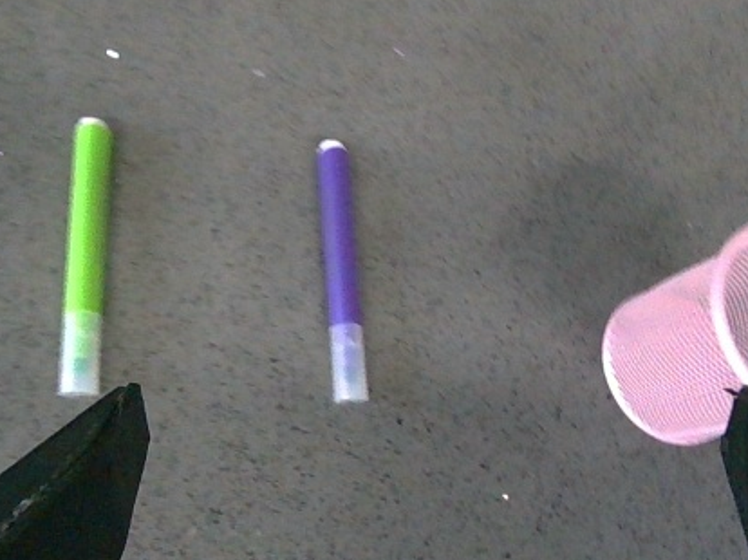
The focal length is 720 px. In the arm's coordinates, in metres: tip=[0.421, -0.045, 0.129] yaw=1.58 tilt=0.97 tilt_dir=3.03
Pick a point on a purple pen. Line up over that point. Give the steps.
Purple pen: pixel (347, 340)
Spot straight below the gripper: (277, 539)
Error right in the image ~ 0.026 m
Error up in the image ~ 0.089 m
Image right, in the arm's axes = (cos(yaw), sin(yaw)) = (cos(1.58), sin(1.58)) = (-0.009, 1.000)
Image up, in the arm's axes = (-sin(yaw), cos(yaw)) = (-1.000, -0.009)
Move = error right * image right + error up * image up = 0.026 * (-0.009, 1.000) + 0.089 * (-1.000, -0.009) = (-0.089, 0.025) m
Goal = tip + move = (0.421, -0.045) + (-0.089, 0.025) = (0.332, -0.020) m
Length of the move = sqrt((-0.089)**2 + 0.025**2) = 0.092 m
Lined up before moving (within 0.02 m)? 0.092 >= 0.02, so no
